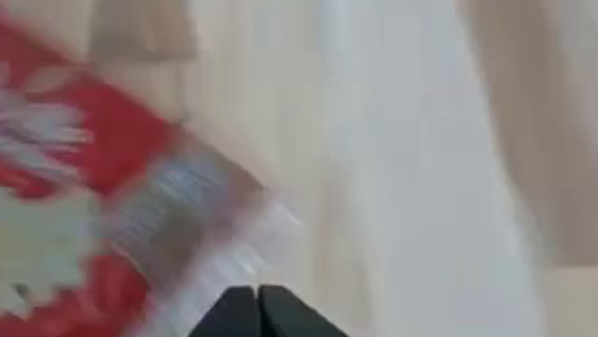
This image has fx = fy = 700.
- Quick sanity check: the spot at (519, 54) more than 48 cm out from the camera? (Y/N)
- N
- Checking: how far is the spot at (560, 31) from my camera right now (centimetres)?
- about 25.4 cm
- Tell me the distance between the camera and the spot at (369, 97). (Unit: centimetres)
- about 23.8 cm
- i need the depth for the spot at (253, 67)
(Unit: centimetres)
- about 24.5 cm
